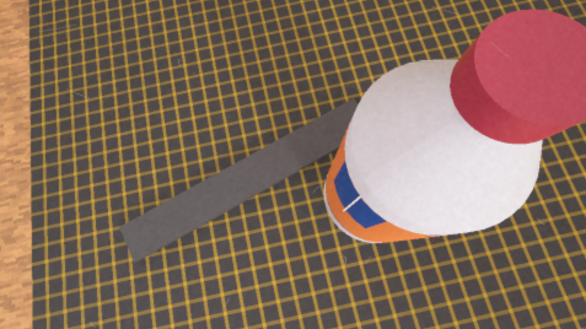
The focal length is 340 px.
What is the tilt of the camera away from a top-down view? around 14 deg
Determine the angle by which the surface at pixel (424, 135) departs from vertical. around 31 deg
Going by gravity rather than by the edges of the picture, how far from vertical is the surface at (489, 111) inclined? around 0 deg
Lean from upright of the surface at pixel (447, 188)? around 31 deg
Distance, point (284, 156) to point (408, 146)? around 149 mm
